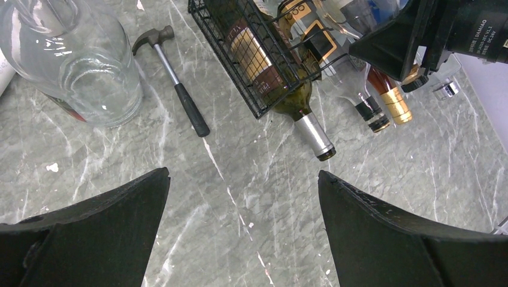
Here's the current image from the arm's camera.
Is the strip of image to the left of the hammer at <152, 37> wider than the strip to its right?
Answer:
no
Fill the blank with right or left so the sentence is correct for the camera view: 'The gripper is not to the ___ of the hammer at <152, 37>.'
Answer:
left
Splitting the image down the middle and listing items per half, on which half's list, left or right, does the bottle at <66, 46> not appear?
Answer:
right
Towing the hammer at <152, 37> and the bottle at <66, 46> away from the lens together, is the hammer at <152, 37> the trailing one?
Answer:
no
